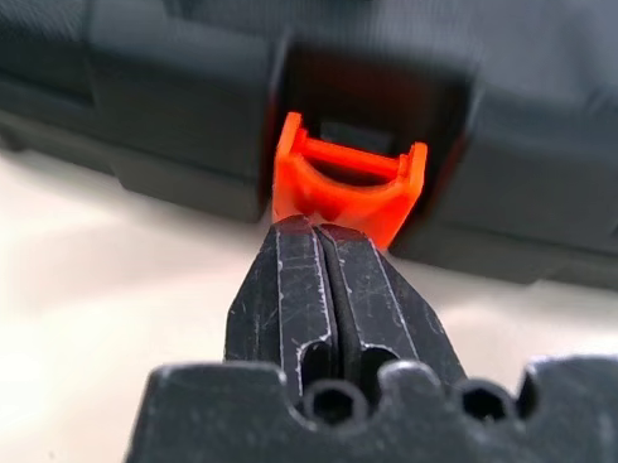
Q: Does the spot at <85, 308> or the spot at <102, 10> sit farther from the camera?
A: The spot at <85, 308>.
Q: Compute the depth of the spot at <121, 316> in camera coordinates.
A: Approximately 125 mm.
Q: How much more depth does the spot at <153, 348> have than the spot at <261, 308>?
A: Approximately 54 mm.
